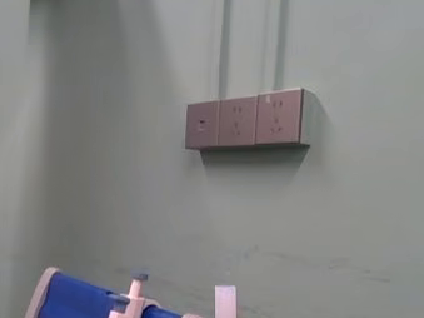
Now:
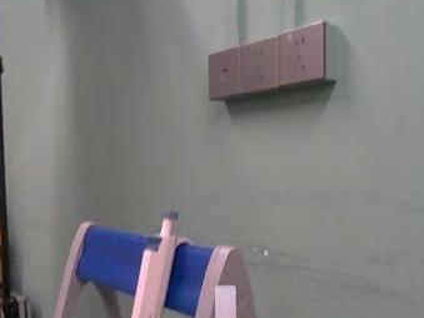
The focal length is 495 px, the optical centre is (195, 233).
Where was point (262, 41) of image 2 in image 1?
[241, 99]
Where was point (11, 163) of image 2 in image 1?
out of view
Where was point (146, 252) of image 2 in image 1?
[113, 313]
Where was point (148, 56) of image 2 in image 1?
[127, 97]
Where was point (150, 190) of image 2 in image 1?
[118, 229]
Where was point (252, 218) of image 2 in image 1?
[218, 269]
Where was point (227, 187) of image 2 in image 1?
[195, 235]
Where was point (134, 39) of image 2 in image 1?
[114, 78]
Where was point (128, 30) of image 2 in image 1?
[109, 69]
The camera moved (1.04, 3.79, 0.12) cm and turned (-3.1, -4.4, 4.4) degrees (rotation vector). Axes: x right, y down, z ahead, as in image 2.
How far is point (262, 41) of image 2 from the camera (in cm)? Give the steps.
In image 1: (241, 99)
Lens distortion: small
Without the rotation = (241, 99) rotated by (3.1, 4.4, -4.4) degrees = (269, 64)
Shift in y = 64 - 41 = 23 px
Pixels from centre = 64 - 233 = -169 px
Depth = (focal length * move down - pixels from centre * move ahead) / shift = (495 * 3.79 - (-169) * 0.12) / 23 = (1876.05 - (-20.28)) / 23 = 1896.33 / 23 = 82.4 cm
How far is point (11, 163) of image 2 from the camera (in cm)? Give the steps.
In image 1: out of view, so can't triangulate
Estimated depth: about 177.6 cm
